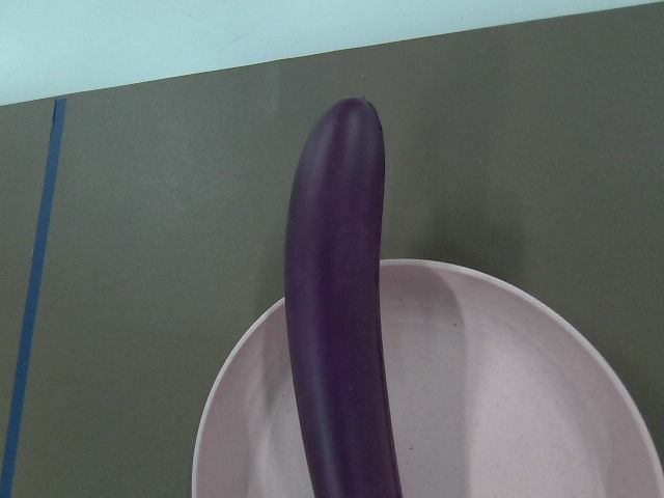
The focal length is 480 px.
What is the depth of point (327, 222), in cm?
19.0
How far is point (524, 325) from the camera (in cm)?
21.5
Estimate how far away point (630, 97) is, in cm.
23.6
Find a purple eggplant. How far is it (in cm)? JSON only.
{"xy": [335, 212], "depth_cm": 19.0}
